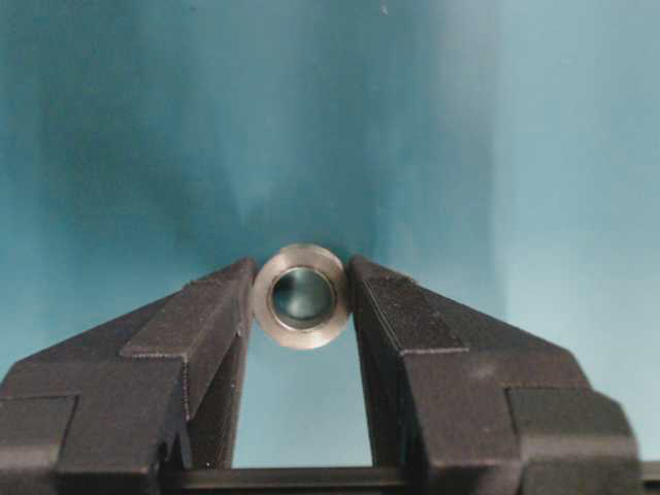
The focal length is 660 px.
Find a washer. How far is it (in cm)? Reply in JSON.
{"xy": [302, 297], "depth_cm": 16.3}
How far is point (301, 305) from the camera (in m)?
0.164
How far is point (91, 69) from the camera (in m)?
0.159
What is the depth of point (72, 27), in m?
0.158
